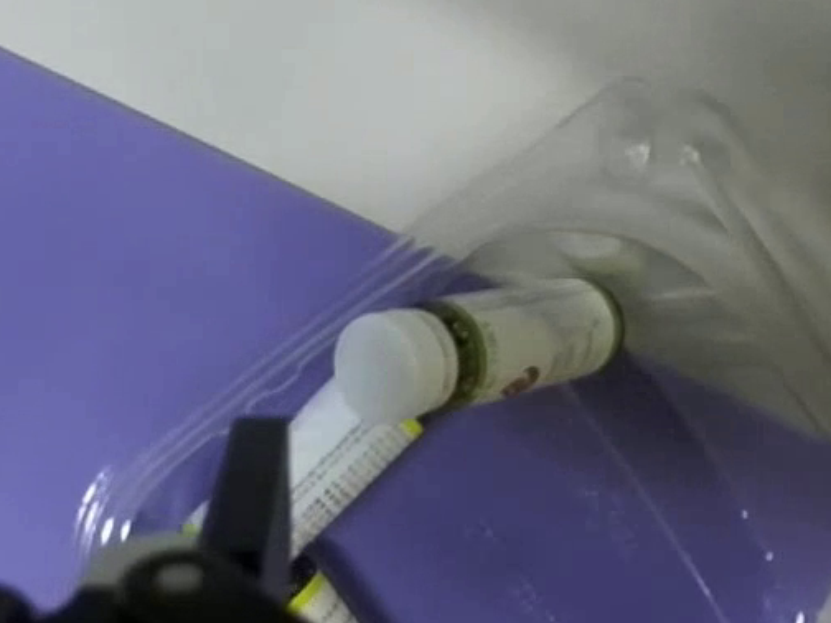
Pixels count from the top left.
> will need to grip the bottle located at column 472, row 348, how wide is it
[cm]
2.2 cm
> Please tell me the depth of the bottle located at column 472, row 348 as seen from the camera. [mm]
240 mm
